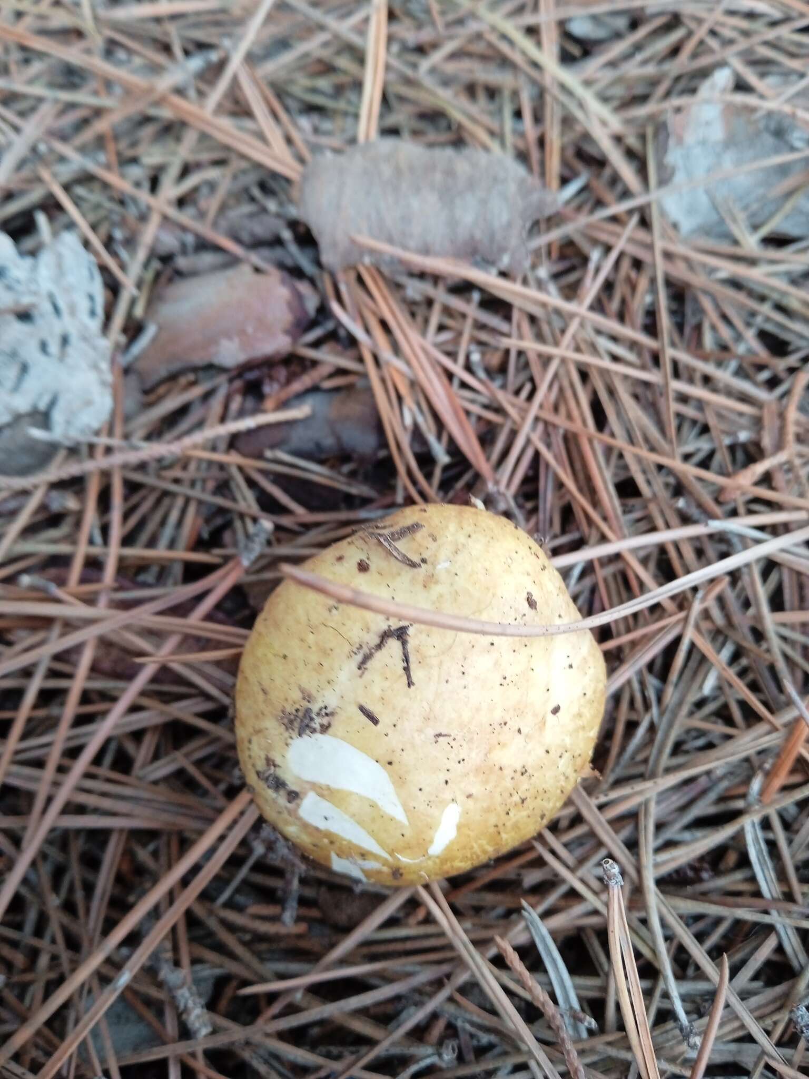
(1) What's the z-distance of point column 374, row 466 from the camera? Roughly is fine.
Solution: roughly 0.18 m
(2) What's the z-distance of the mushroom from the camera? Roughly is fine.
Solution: roughly 0.13 m
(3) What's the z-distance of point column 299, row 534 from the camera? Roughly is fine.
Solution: roughly 0.17 m
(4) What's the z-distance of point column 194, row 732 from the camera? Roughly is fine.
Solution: roughly 0.17 m
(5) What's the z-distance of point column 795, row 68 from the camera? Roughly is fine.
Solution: roughly 0.17 m
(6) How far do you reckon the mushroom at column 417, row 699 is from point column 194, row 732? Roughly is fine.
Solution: roughly 0.06 m
